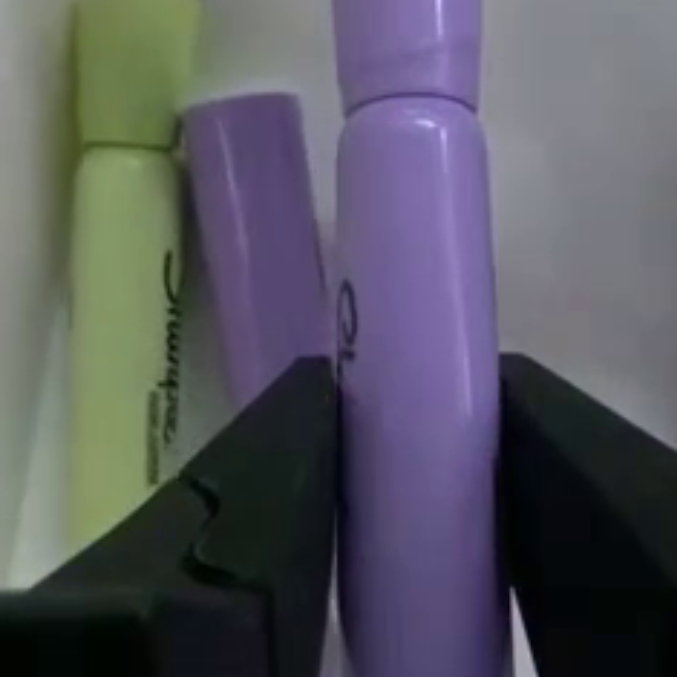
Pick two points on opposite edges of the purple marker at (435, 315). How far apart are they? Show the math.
True span ≈ 1.6 cm
Edge pixels: (336, 320), (494, 313)
Apparent span = √((494 - 336)² + (320 - 313)²) = 158 px
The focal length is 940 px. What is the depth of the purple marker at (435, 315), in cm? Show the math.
Distance from the camera = focal length × true span / apparent span = 940 × 1.6 / 158 = 9.5 cm
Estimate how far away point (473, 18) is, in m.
0.10
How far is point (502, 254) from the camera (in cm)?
15.2
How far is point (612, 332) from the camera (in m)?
0.15
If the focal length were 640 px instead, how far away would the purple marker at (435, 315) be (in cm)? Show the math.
Distance from the camera = focal length × true span / apparent span = 640 × 1.6 / 158 = 6.5 cm
